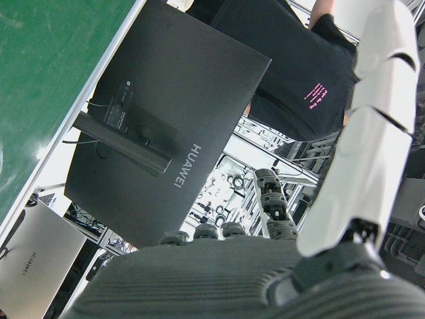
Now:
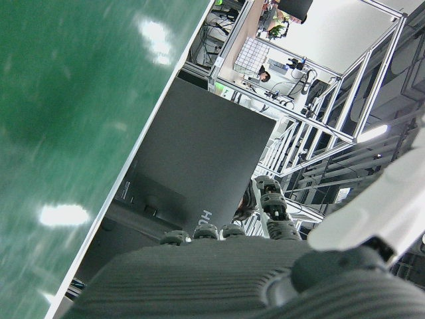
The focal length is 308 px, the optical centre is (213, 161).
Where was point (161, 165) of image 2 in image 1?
[156, 97]
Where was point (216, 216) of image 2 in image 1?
[205, 151]
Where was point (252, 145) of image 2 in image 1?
[244, 82]
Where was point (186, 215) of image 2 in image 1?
[177, 147]
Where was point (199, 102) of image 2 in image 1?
[196, 35]
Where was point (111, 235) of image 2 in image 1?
[106, 163]
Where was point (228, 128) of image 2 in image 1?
[222, 63]
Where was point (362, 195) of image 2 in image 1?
on the gripper
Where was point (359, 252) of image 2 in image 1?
on the gripper
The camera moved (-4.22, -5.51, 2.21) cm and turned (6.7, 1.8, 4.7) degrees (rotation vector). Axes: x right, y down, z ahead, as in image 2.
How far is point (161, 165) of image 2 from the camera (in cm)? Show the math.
Match in image 1: (156, 97)
Lens distortion: small
With the camera's turn undone = (156, 97) rotated by (-6.7, -1.8, -4.7) degrees = (143, 139)
Shift in y = 139 - 165 = -26 px
Pixels from centre = 139 - 161 = -22 px
Depth = (focal length * move down - pixels from centre * move ahead) / shift = (308 * (-5.51) - (-22) * 2.21) / (-26) = (-1697.08 - (-48.62)) / (-26) = -1648.46 / (-26) = 63.4 cm
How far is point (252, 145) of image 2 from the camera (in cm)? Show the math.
Match in image 1: (244, 82)
Lens distortion: small
With the camera's turn undone = (244, 82) rotated by (-6.7, -1.8, -4.7) degrees = (229, 118)
Shift in y = 118 - 145 = -27 px
Pixels from centre = 118 - 161 = -43 px
Depth = (focal length * move down - pixels from centre * move ahead) / shift = (308 * (-5.51) - (-43) * 2.21) / (-27) = (-1697.08 - (-95.03)) / (-27) = -1602.05 / (-27) = 59.3 cm
